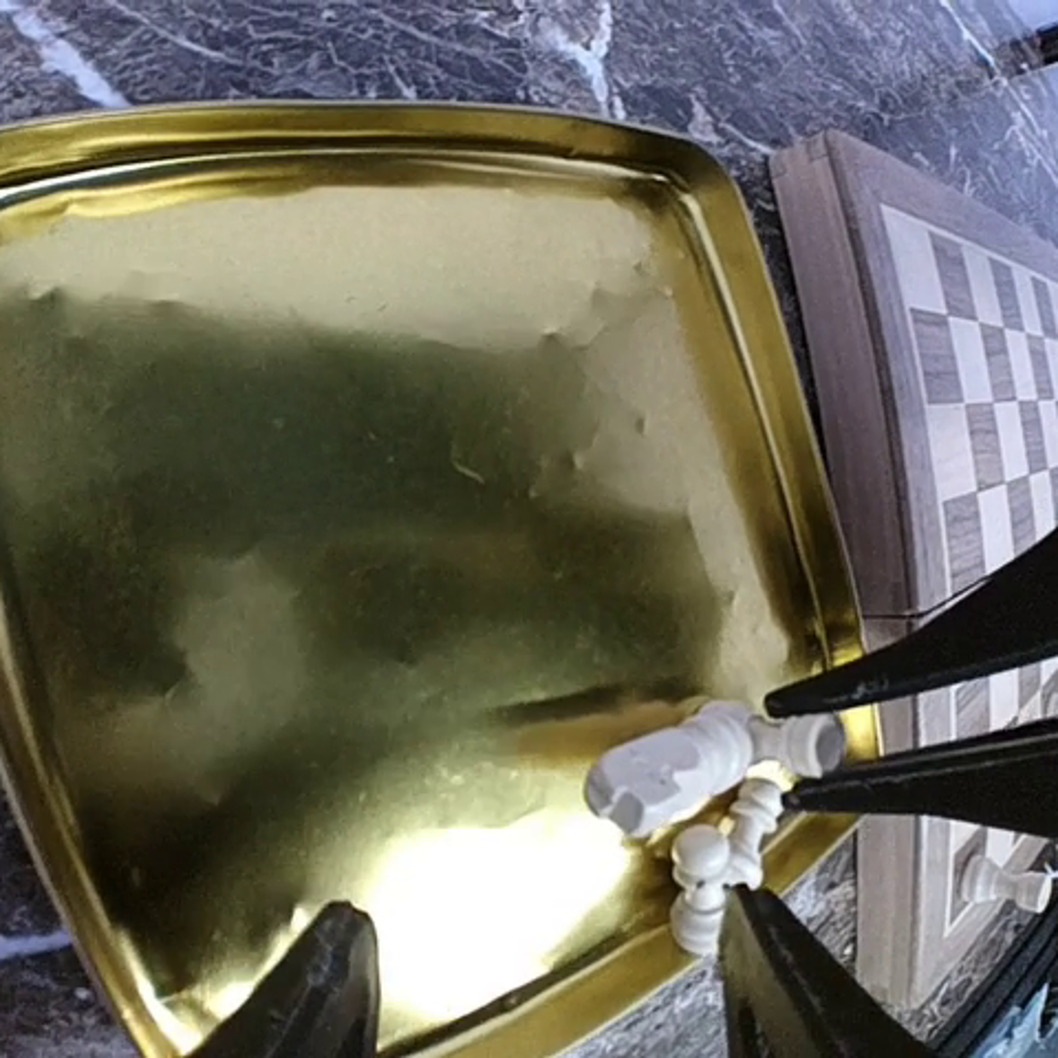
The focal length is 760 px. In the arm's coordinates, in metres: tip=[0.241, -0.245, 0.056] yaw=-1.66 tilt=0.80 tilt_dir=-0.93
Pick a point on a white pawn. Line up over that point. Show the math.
White pawn: at (702, 849)
Going straight down, the gripper lands at: (411, 854)
Error right in the picture ≈ 0.051 m
Error up in the picture ≈ -0.005 m
Picture right, in the arm's axes = (cos(yaw), sin(yaw)) = (cos(-1.66), sin(-1.66)) = (-0.089, -0.996)
Picture up, in the arm's axes = (-sin(yaw), cos(yaw)) = (0.996, -0.089)
Move = error right · picture right + error up · picture up = 0.051 · (-0.089, -0.996) + (-0.005) · (0.996, -0.089) = (-0.010, -0.050) m
New position = tip + move = (0.241, -0.245) + (-0.010, -0.050) = (0.231, -0.295) m
Length of the move = √((-0.010)² + (-0.050)²) = 0.051 m
Lined up already (within 0.02 m)? 0.051 ≥ 0.02, so no
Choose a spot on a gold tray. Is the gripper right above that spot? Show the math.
Gold tray: at (369, 450)
Going straight down, the gripper lands at: (411, 854)
Error right in the picture ≈ -0.007 m
Error up in the picture ≈ 0.071 m
Picture right, in the arm's axes = (cos(yaw), sin(yaw)) = (cos(-1.66), sin(-1.66)) = (-0.089, -0.996)
Picture up, in the arm's axes = (-sin(yaw), cos(yaw)) = (0.996, -0.089)
Move = error right · picture right + error up · picture up = -0.007 · (-0.089, -0.996) + 0.071 · (0.996, -0.089) = (0.071, 0.001) m
New position = tip + move = (0.241, -0.245) + (0.071, 0.001) = (0.312, -0.244) m
Length of the move = √(0.071² + 0.001²) = 0.071 m
Lined up (within 0.02 m)? 0.071 ≥ 0.02, so no
